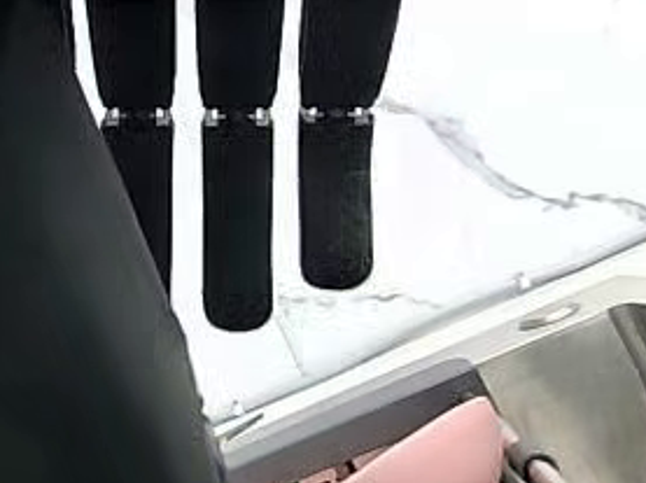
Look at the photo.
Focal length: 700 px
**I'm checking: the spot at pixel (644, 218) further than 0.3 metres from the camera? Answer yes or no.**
yes

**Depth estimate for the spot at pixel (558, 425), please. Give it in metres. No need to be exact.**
0.33 metres

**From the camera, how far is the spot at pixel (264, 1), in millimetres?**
109 millimetres

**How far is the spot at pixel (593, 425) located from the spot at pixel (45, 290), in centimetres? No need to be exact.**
31 centimetres

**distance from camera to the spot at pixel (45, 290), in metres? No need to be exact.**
0.06 metres

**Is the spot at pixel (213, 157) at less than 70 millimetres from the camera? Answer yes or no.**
no

